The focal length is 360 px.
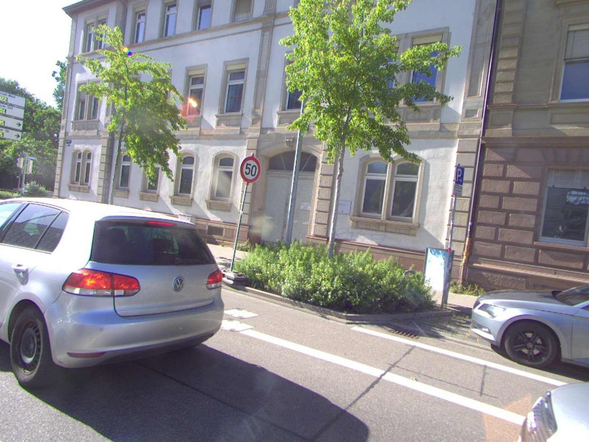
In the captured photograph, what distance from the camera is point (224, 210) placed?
51.6 ft

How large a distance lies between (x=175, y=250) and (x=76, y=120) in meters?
23.2

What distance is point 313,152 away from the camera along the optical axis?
1355 cm

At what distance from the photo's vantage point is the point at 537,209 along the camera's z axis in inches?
378

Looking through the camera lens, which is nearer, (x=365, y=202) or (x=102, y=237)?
(x=102, y=237)

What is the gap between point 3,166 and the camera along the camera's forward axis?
120ft

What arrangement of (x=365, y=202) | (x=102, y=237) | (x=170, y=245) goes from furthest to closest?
(x=365, y=202) > (x=170, y=245) > (x=102, y=237)

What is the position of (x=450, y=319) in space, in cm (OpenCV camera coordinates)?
(330, 199, 752)

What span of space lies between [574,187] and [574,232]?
3.72 ft

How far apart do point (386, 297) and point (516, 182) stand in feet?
18.5

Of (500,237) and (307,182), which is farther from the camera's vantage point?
(307,182)

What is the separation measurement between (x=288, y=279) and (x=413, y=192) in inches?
241

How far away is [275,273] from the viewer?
25.6ft

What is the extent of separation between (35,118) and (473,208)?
4347 centimetres

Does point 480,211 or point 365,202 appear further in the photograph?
point 365,202

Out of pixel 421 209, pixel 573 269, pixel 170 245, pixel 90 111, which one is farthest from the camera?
pixel 90 111

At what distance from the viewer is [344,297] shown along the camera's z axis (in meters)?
7.10

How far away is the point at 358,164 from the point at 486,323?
303 inches

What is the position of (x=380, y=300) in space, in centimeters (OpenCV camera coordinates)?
(166, 145, 688)

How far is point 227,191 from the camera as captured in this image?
16.0 m

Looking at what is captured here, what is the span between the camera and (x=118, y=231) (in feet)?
9.92

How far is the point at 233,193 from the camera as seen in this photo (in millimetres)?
15459

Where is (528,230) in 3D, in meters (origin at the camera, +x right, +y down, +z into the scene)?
(6.35, 0.26, 9.68)
